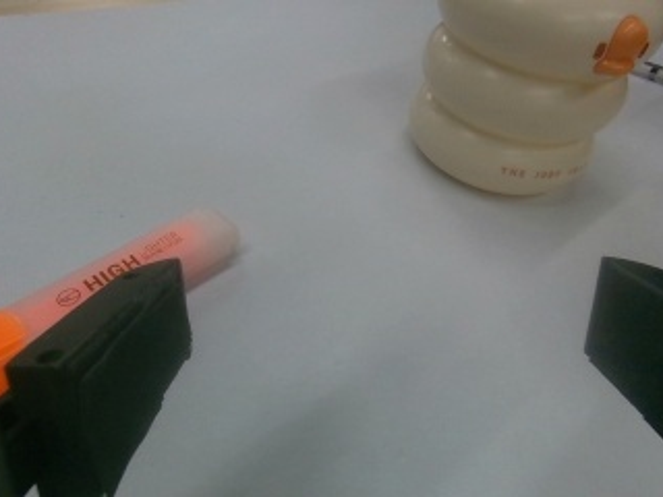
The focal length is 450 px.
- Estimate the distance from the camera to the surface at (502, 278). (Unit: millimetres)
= 195
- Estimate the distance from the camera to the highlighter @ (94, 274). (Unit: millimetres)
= 157
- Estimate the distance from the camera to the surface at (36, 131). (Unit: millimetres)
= 233
